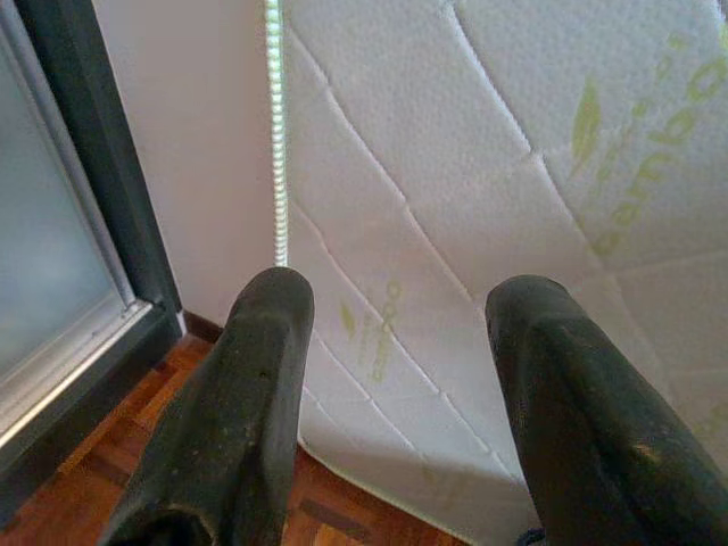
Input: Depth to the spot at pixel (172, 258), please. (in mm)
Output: 790 millimetres
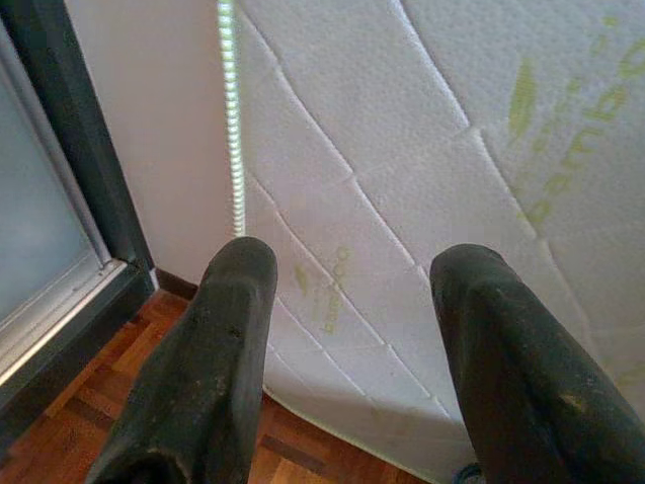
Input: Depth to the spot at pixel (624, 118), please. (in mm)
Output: 232 millimetres
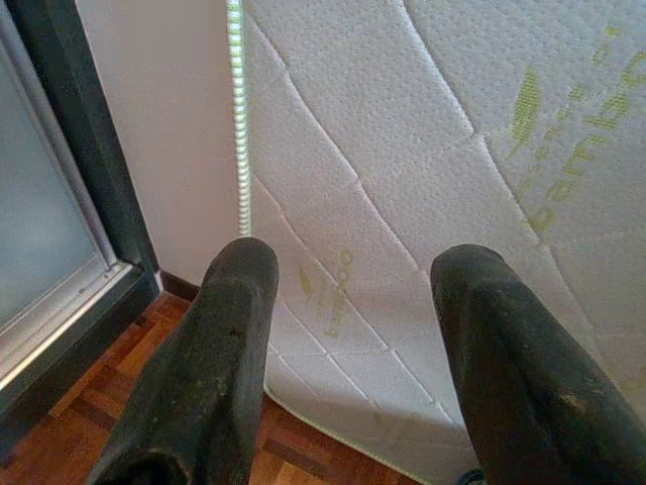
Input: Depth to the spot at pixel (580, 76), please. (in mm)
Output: 229 millimetres
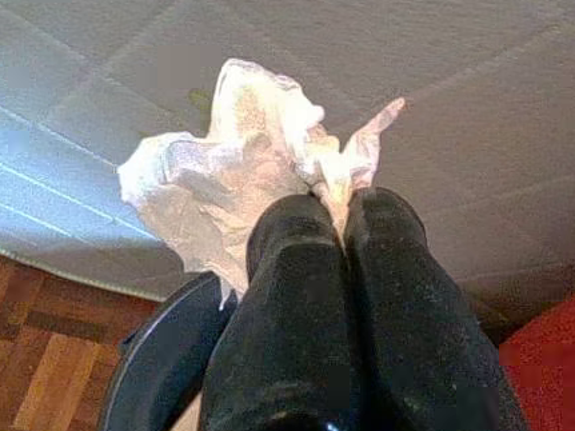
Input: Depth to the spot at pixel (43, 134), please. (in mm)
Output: 393 millimetres
